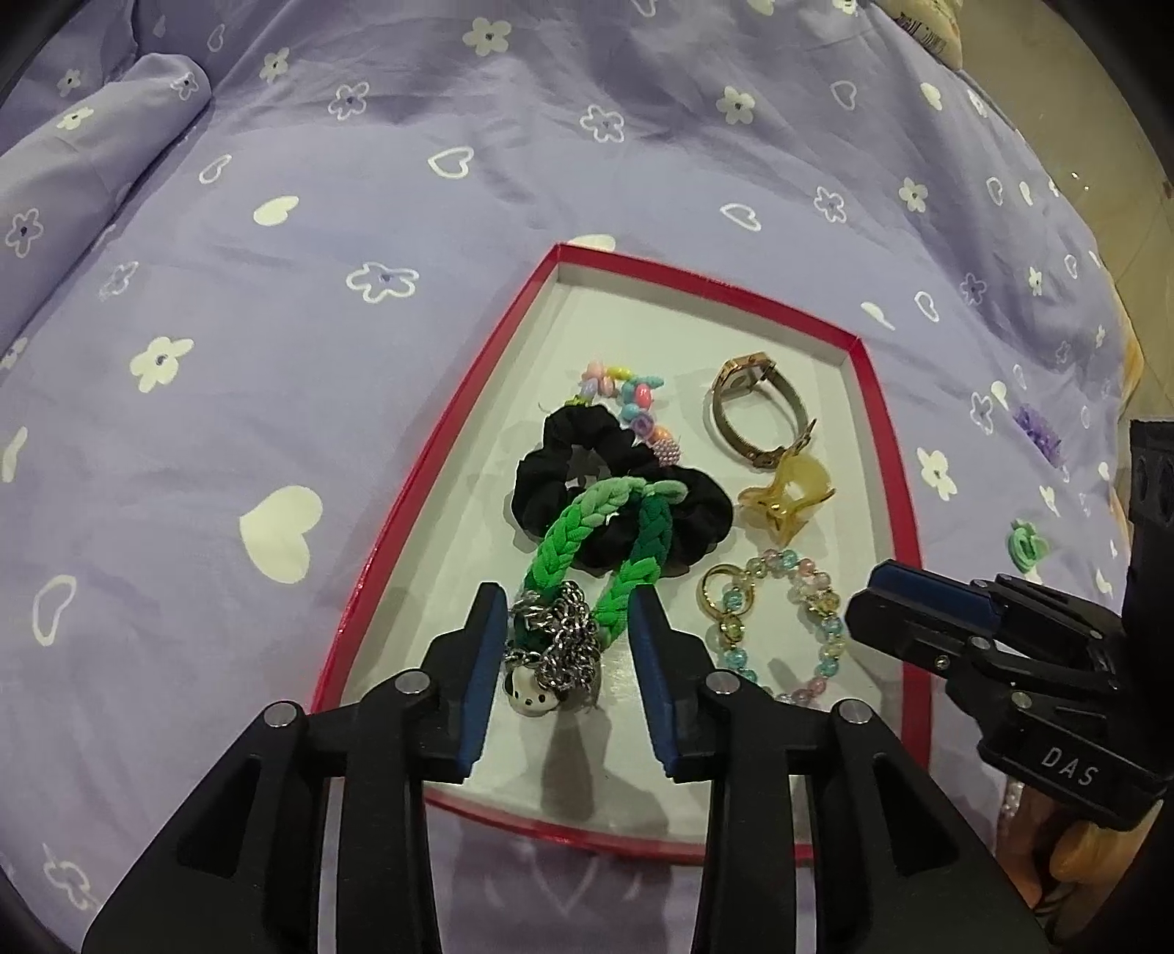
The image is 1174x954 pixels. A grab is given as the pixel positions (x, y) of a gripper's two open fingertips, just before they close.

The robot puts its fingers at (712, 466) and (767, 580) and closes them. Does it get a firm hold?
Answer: No

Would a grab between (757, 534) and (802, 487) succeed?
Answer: Yes

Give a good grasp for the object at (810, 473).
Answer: [[746, 456], [806, 561]]

